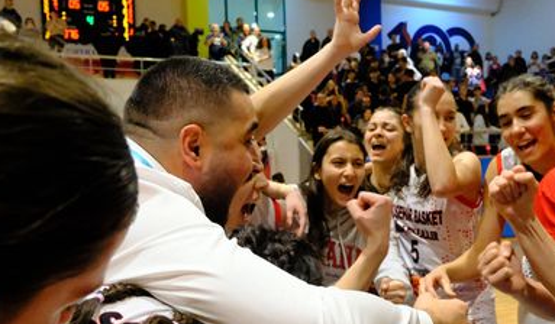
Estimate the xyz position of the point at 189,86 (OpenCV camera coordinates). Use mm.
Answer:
(-262, -226, 1853)

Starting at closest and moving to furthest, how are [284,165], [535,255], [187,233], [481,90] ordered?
[187,233] < [535,255] < [284,165] < [481,90]

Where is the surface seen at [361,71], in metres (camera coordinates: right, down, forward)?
(2.09, -2.24, 14.88)

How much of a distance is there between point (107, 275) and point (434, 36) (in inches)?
750

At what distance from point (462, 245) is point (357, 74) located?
12.1 meters

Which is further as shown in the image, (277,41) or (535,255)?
(277,41)

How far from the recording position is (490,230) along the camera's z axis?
2.69 meters

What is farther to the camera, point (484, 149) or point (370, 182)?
point (484, 149)

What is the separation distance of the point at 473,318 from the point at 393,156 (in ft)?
3.62

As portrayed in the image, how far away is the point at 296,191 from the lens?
10.4 feet

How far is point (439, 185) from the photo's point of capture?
2844 millimetres

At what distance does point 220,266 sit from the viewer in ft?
3.64

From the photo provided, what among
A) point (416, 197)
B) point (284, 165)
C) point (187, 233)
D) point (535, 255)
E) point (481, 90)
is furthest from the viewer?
point (481, 90)

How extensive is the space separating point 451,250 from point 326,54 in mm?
1366

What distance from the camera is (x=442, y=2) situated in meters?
19.2

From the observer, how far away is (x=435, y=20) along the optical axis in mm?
19141

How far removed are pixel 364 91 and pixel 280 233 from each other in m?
11.0

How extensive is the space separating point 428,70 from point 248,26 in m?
5.02

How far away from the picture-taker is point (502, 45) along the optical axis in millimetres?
19797

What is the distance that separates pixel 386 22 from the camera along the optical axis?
1844 centimetres

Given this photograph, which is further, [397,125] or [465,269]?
[397,125]

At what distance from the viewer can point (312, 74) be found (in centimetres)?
226

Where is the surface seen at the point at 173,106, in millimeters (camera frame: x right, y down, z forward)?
(-306, -163, 1830)
